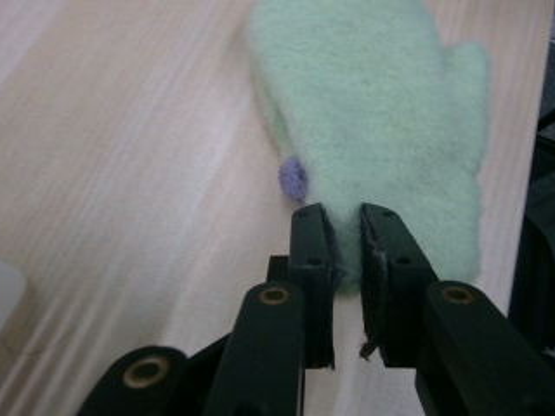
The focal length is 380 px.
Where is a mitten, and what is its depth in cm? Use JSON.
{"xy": [370, 130], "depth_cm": 10.3}
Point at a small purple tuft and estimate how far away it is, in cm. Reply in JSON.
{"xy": [293, 179], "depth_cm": 10.5}
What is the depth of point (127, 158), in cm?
12.8
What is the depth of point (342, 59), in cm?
10.9
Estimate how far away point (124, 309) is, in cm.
11.3
